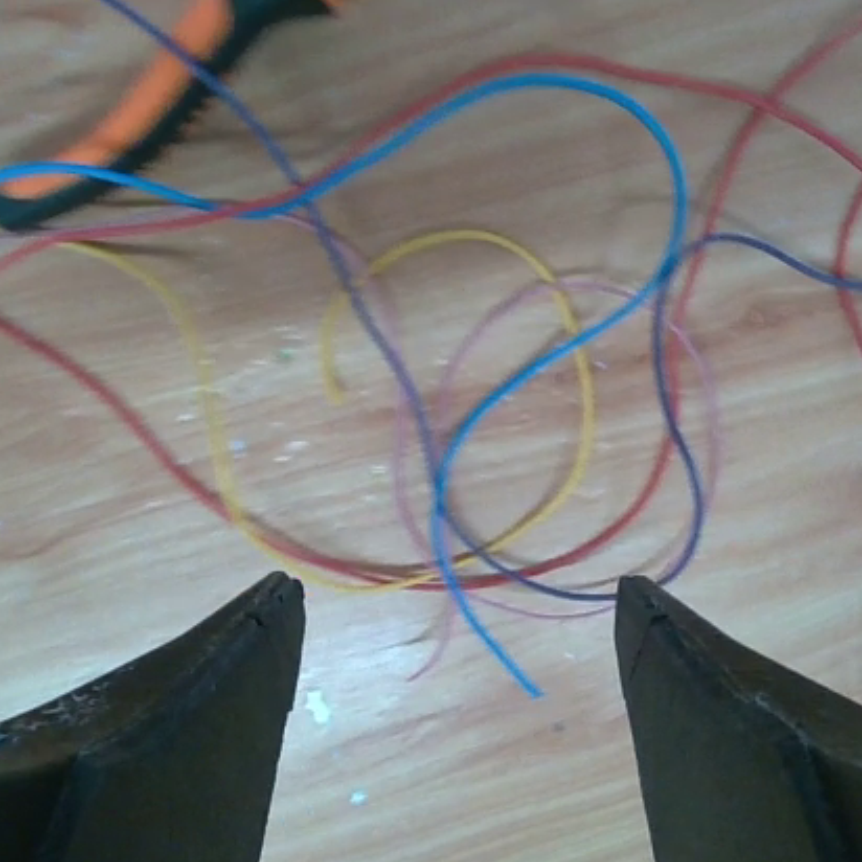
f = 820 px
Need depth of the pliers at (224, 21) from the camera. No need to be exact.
16 cm.
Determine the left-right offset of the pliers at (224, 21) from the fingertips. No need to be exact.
4 cm left.
